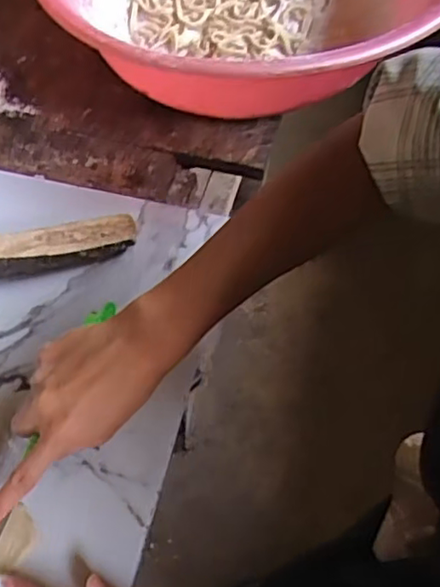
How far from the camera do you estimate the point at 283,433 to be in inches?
54.22

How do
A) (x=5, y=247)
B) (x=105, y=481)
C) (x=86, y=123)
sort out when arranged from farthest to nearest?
(x=86, y=123) > (x=5, y=247) > (x=105, y=481)

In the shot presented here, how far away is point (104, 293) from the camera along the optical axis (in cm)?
52.6

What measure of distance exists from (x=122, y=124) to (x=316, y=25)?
247 mm

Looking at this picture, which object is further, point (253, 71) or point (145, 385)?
point (253, 71)

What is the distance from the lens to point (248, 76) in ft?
1.698

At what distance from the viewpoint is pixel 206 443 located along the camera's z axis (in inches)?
51.44

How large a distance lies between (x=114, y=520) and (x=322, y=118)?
1.426 feet

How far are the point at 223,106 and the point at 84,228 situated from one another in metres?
0.177

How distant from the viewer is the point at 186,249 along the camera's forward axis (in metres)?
0.543

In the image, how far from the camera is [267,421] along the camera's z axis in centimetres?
137.0

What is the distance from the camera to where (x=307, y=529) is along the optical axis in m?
1.309

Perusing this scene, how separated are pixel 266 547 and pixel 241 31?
3.243 feet

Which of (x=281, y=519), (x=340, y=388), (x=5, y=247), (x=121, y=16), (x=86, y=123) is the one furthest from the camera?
(x=340, y=388)

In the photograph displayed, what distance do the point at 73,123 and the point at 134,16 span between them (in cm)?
16.3

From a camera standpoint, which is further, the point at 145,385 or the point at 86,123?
the point at 86,123

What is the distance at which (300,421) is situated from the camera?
1.399 meters

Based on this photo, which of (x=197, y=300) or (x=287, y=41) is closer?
(x=197, y=300)

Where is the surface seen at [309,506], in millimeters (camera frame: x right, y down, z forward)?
(181, 448, 1331)

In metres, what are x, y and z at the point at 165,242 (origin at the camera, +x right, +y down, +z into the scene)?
(-0.049, -0.044, 0.542)

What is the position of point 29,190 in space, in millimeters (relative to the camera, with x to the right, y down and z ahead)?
(-182, -98, 574)

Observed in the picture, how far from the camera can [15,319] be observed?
49.9 cm

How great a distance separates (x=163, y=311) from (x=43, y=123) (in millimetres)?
330
